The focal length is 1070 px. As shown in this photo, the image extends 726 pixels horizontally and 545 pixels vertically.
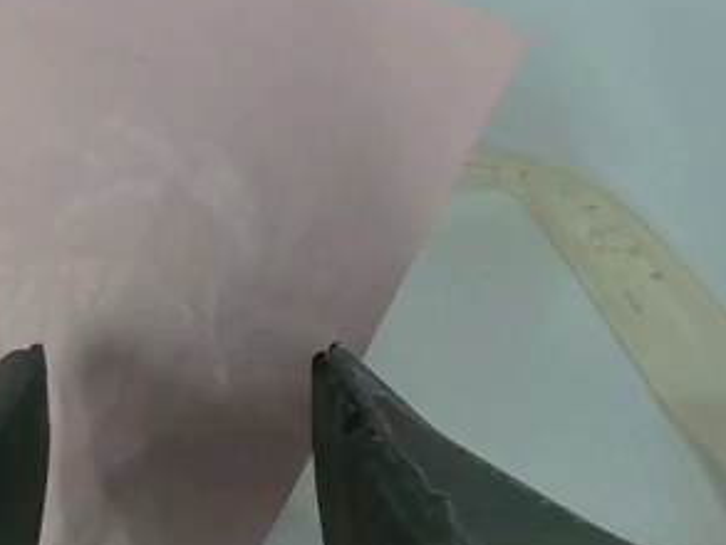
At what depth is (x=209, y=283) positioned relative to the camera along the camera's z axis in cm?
16.5

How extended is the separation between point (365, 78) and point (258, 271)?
0.113 ft

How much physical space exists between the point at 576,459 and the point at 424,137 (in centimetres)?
9.6

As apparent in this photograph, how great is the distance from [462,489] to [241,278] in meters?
0.08

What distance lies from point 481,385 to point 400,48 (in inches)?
3.51

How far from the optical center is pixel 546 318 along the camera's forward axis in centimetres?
24.0

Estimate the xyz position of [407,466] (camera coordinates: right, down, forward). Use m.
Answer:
(0.004, 0.018, 0.101)

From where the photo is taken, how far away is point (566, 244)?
24.5cm

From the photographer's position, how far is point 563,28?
0.26 metres

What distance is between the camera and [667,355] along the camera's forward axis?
0.24m

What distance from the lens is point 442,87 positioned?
0.17m

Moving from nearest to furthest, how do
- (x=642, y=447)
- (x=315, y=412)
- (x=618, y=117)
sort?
(x=315, y=412) < (x=642, y=447) < (x=618, y=117)

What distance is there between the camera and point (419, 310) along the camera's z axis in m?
0.24

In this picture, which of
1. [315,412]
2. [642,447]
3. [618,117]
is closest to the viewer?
[315,412]

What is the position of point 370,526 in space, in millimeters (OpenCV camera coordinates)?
(0, 25, 106)

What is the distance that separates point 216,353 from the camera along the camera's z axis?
164mm

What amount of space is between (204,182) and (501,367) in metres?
0.09

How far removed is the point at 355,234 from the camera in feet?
0.54

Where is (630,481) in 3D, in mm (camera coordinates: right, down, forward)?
(54, 43, 234)

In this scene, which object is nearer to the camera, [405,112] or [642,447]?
[405,112]

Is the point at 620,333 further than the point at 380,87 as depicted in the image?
Yes

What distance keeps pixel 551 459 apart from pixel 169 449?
0.318ft

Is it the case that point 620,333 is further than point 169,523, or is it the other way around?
point 620,333
